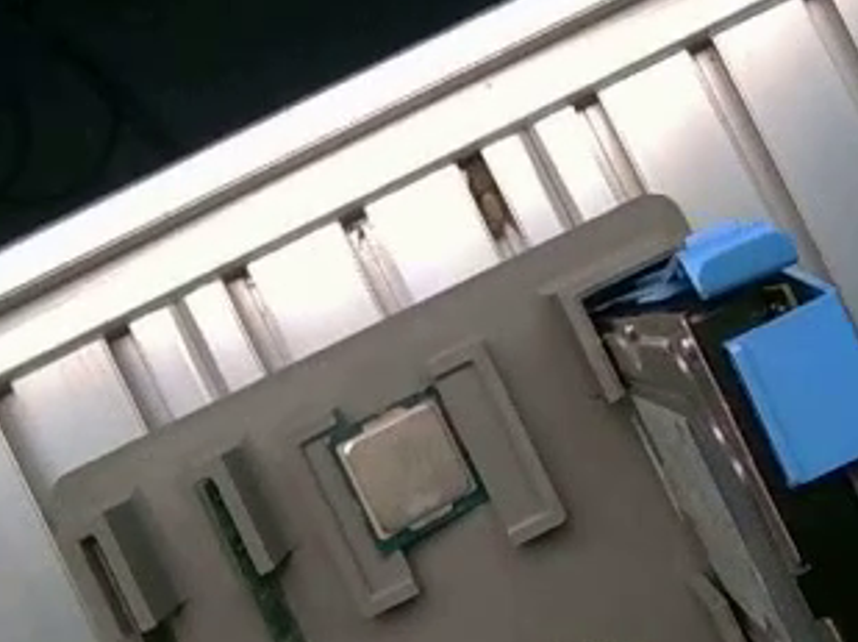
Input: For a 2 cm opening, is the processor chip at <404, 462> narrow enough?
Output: No
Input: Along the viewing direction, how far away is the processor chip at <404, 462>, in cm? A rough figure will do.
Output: Approximately 32 cm
